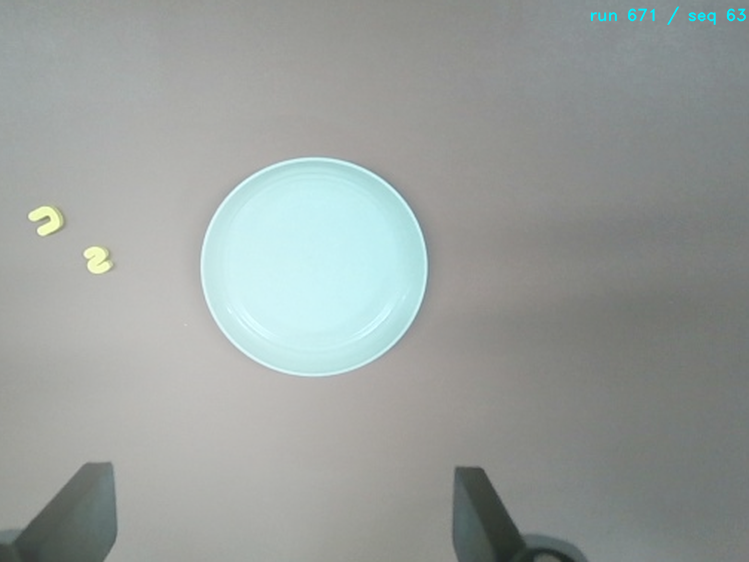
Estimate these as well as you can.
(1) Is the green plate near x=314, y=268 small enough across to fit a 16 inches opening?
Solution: Yes
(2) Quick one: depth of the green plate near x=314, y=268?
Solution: 20.7 inches
